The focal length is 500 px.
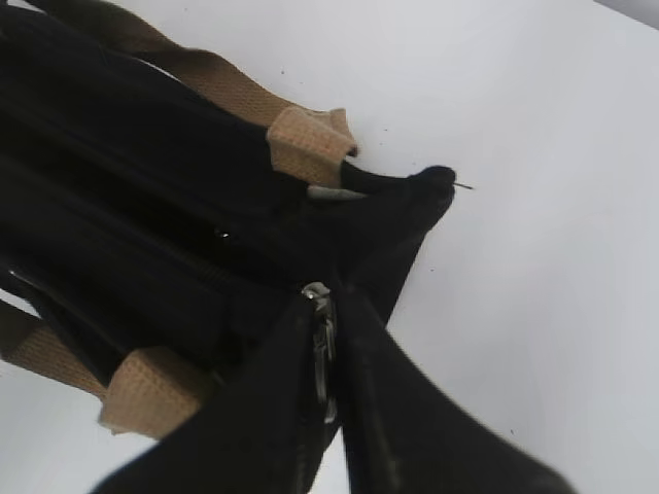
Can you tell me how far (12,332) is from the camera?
0.243 metres

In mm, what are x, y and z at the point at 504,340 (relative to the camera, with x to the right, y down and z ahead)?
(110, 72, 325)

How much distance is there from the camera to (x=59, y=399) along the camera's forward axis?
1.112 ft

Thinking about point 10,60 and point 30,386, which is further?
point 30,386

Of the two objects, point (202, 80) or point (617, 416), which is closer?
point (202, 80)

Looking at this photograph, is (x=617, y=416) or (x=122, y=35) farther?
(x=617, y=416)

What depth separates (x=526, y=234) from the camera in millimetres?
333

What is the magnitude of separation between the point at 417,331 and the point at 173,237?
0.698 feet

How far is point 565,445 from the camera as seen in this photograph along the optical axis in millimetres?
313

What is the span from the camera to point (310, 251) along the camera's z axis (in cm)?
15.4

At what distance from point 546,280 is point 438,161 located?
4.12 inches

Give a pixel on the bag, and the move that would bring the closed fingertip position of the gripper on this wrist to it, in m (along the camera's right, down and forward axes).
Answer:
[135,226], offset (-0.057, -0.026, 0.029)

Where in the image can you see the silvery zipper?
(324, 346)

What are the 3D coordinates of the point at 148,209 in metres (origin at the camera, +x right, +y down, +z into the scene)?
(-0.057, -0.006, 0.157)

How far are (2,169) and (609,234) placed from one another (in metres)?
0.330

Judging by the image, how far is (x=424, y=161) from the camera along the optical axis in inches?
13.56

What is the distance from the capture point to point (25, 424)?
0.339 m

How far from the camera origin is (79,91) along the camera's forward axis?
6.75 inches

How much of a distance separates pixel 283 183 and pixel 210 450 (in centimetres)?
11.4
